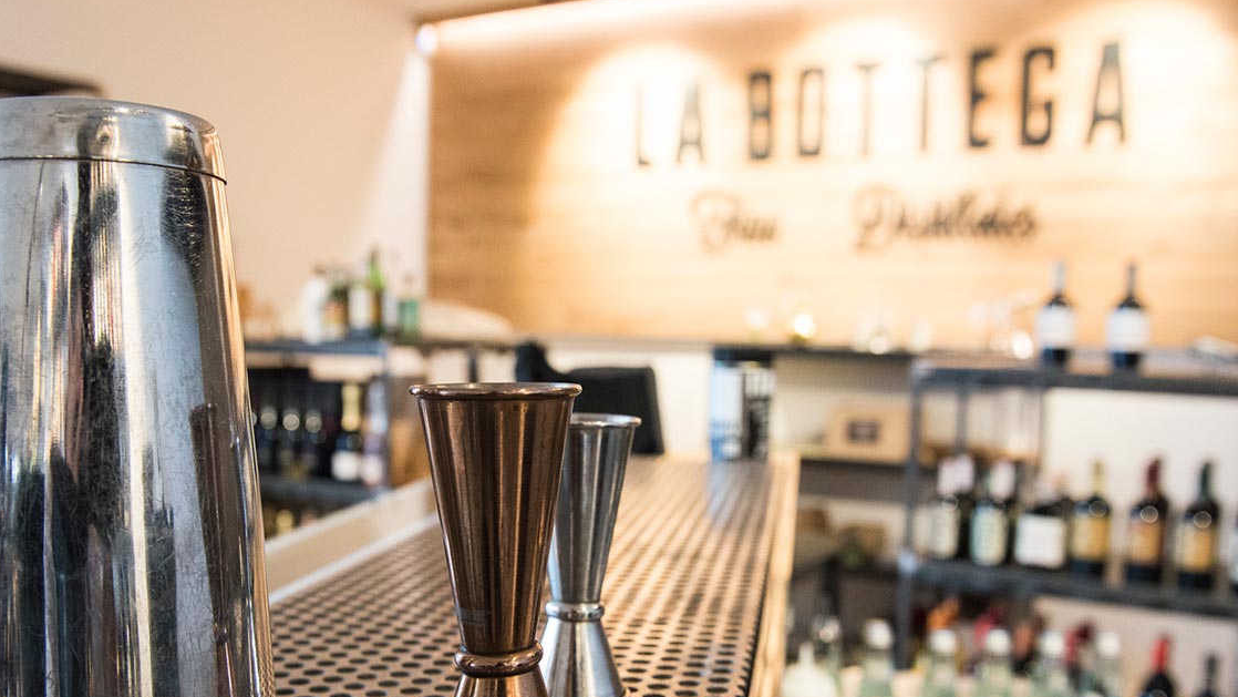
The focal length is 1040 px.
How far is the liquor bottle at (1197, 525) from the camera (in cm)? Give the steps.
Opposite edges: (1201, 464), (1197, 590)
Real size ≈ 29.5 cm
Apparent size = √((1201 − 1197)² + (590 − 464)²) = 126 px
Distance = focal length × real size ÷ apparent size = 1040 × 29.5 ÷ 126 = 243.5 cm
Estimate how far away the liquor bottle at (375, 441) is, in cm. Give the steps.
Opposite edges: (377, 377), (375, 489)
Real size ≈ 35.8 cm
Apparent size = √((377 − 375)² + (489 − 377)²) = 112 px
Distance = focal length × real size ÷ apparent size = 1040 × 35.8 ÷ 112 = 332.4 cm
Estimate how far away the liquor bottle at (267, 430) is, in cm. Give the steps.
Opposite edges: (266, 374), (267, 474)
Real size ≈ 34.5 cm
Apparent size = √((267 − 266)² + (474 − 374)²) = 100 px
Distance = focal length × real size ÷ apparent size = 1040 × 34.5 ÷ 100 = 358.8 cm
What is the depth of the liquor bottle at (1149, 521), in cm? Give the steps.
Opposite edges: (1153, 457), (1145, 583)
Real size ≈ 30.1 cm
Apparent size = √((1153 − 1145)² + (583 − 457)²) = 126 px
Distance = focal length × real size ÷ apparent size = 1040 × 30.1 ÷ 126 = 248.4 cm
